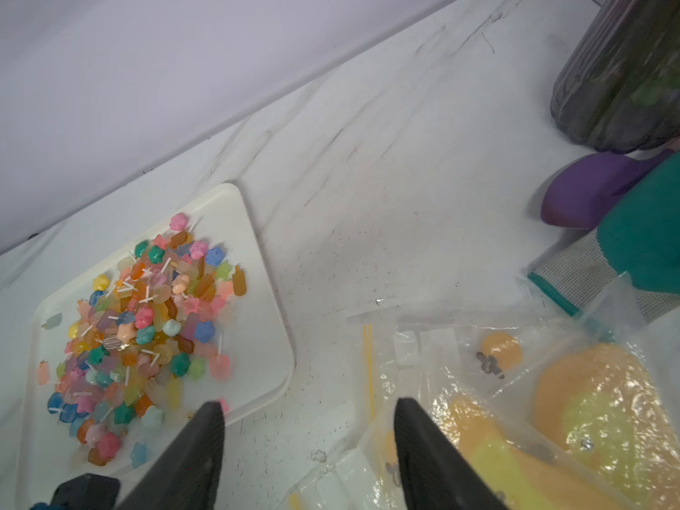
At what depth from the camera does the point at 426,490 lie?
0.078 meters

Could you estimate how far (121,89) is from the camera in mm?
386

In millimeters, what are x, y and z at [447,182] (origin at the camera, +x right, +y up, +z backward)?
(111, 72, -332)

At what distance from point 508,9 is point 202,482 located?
51.5 centimetres

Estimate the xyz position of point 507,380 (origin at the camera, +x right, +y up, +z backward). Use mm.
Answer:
(131, -92, -262)

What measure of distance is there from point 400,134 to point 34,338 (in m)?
0.582

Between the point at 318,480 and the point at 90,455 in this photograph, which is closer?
the point at 318,480

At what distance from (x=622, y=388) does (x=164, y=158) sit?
24.11 inches

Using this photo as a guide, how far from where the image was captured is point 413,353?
0.280 m

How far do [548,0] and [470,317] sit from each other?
0.366 m

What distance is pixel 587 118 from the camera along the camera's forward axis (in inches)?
11.35

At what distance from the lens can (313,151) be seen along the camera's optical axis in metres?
0.393

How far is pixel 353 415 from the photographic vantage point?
0.279m

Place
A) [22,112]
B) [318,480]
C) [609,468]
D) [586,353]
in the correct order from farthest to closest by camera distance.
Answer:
[22,112] > [318,480] > [586,353] > [609,468]

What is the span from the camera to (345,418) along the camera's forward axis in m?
0.281

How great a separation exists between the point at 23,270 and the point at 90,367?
1.003ft

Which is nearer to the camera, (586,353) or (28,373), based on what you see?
(586,353)

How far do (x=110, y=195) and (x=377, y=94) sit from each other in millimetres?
463

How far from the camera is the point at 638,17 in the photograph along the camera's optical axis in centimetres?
23.3

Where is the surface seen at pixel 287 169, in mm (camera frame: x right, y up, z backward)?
(-72, 106, -393)

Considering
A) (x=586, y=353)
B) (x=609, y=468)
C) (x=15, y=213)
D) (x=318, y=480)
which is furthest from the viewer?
(x=15, y=213)

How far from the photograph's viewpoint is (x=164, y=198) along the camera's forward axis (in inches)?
17.28

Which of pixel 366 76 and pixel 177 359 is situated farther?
pixel 366 76
